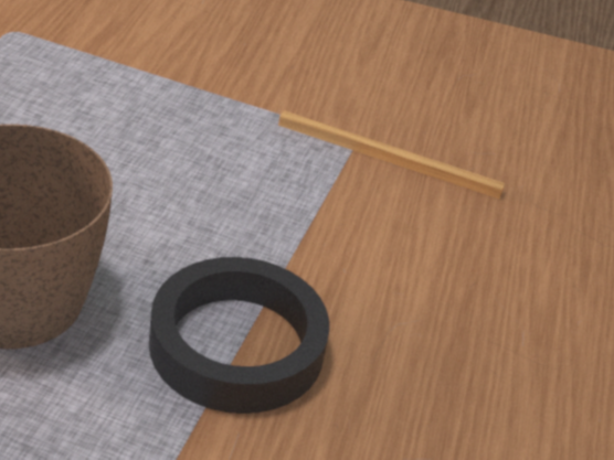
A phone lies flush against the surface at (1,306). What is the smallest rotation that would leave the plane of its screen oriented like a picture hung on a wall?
about 10 deg
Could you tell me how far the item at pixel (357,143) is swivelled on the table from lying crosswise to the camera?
about 21 deg
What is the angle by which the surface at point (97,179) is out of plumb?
about 4 deg
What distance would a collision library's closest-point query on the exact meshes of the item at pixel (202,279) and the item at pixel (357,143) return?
about 0.166 metres
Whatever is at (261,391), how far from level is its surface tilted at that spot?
about 90 deg
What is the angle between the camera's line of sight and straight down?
about 50 deg
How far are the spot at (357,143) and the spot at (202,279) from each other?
about 0.201 metres
